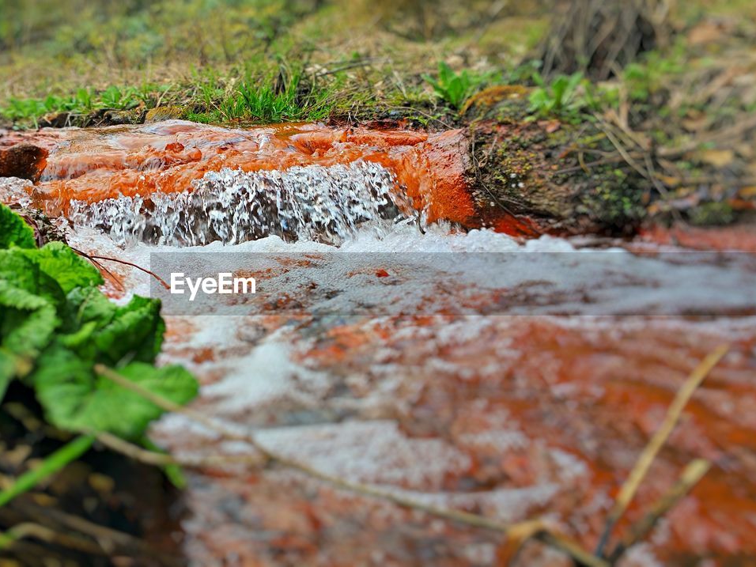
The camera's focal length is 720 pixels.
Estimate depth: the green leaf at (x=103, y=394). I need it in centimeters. I'd say 33.5 cm.
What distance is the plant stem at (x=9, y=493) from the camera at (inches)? I'd estimate 11.5 in.
